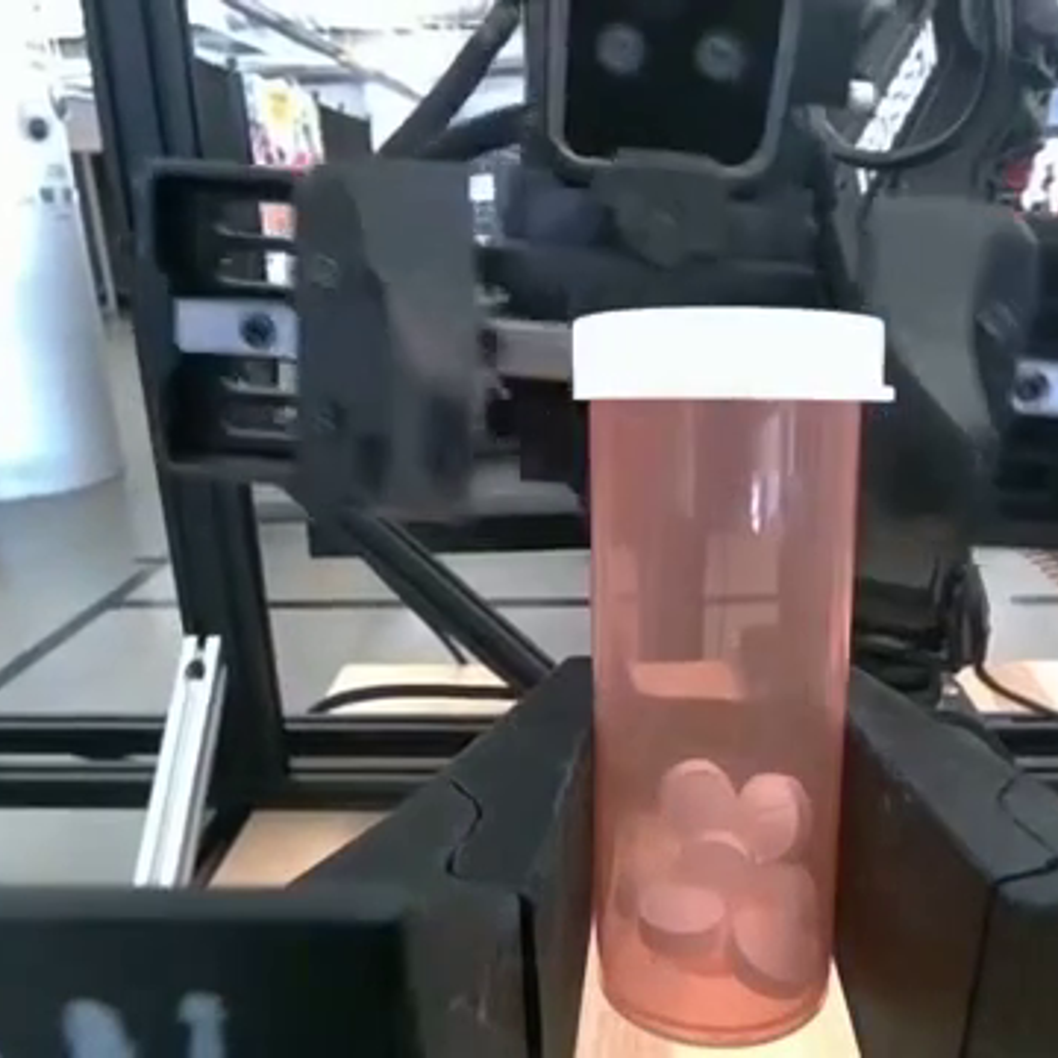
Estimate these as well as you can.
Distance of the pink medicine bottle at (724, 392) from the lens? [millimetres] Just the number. 78
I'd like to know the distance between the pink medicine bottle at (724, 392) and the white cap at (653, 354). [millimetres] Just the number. 7
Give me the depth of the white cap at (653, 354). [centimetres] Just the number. 7.9
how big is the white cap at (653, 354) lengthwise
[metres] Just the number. 0.027
